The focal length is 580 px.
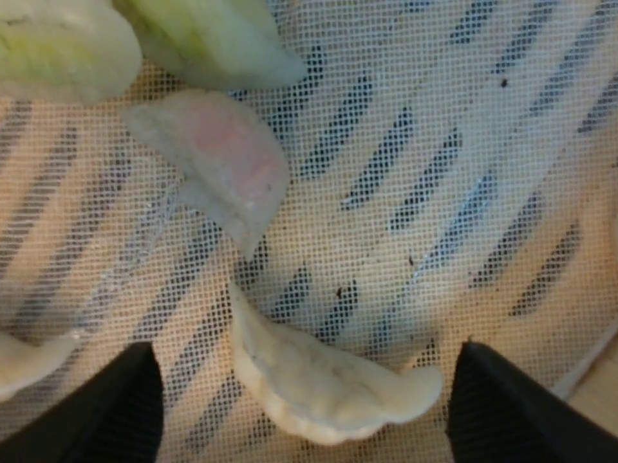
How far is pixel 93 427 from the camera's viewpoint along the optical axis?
0.267ft

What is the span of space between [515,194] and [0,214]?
0.417 feet

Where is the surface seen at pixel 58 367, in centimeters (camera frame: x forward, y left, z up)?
(13.9, 6.0, -3.3)

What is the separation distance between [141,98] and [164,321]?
54 millimetres

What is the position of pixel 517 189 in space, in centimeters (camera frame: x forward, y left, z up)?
(15.0, -5.3, 1.1)

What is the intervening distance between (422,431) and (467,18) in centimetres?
10.5

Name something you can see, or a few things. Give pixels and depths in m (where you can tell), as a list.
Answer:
- pinkish dumpling (223, 161): 0.131 m
- whitish dumpling (325, 385): 0.138 m
- mesh liner (428, 161)

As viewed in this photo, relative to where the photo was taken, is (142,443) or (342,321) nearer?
(142,443)

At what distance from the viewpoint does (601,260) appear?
15.4 centimetres

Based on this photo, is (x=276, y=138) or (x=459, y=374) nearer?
(x=459, y=374)

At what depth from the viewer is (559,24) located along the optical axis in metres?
0.146

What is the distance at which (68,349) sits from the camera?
0.140 meters

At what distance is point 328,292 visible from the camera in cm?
14.8

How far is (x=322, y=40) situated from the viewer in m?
0.141

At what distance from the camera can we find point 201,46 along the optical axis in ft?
0.422

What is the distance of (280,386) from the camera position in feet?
0.439

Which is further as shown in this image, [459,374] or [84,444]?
[459,374]

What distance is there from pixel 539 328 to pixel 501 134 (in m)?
0.052
